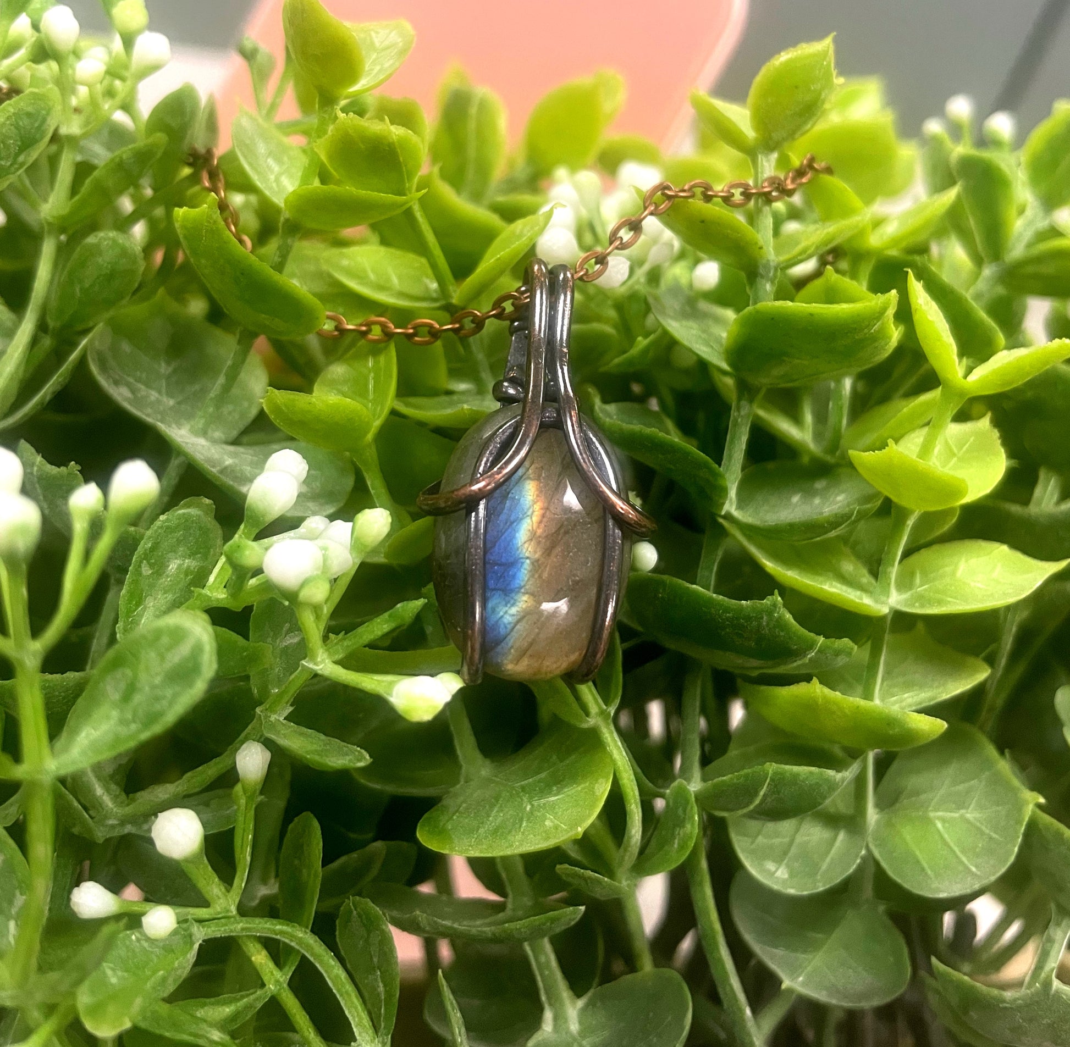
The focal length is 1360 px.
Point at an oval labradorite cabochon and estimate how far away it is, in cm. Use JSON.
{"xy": [527, 559], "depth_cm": 13.5}
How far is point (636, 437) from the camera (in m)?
0.14
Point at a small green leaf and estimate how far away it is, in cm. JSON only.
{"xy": [729, 628], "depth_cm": 13.6}
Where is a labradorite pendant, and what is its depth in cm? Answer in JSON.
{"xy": [532, 515], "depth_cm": 13.6}
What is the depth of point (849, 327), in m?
0.14
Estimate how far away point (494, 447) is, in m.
0.14
